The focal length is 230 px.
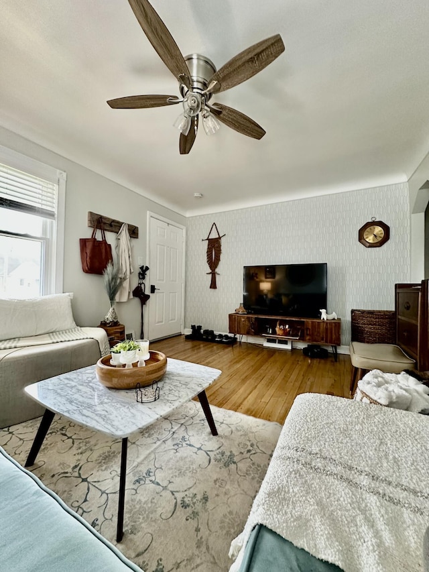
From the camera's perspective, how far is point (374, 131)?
2.31 m

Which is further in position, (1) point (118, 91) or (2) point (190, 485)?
(1) point (118, 91)

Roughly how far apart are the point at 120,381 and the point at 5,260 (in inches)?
82.7

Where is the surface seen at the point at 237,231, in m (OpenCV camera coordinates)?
(0.44, -1.04, 4.41)

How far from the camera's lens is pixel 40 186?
2.58 metres

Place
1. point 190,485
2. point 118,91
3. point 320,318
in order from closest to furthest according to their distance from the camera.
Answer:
point 190,485, point 118,91, point 320,318

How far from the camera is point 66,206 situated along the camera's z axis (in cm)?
279

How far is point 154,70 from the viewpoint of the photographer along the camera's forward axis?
1692mm

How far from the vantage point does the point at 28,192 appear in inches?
97.7

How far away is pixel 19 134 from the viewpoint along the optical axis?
2.36 m

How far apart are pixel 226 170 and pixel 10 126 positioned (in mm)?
2348

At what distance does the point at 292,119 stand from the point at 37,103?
229 centimetres

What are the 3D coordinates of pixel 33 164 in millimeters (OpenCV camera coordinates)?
(-1946, -1302, 2482)

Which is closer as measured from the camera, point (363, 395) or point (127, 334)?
point (363, 395)

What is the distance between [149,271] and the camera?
157 inches

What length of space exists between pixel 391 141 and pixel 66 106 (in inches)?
126

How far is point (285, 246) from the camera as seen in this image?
13.2ft

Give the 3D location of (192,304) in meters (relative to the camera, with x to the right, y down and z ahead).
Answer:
(-0.47, 0.39, 4.86)

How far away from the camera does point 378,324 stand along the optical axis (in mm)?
2926

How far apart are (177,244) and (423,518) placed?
4574 mm

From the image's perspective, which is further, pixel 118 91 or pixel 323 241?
pixel 323 241

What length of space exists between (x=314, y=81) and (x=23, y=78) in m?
2.23

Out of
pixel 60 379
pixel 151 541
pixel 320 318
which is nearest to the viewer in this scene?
pixel 151 541
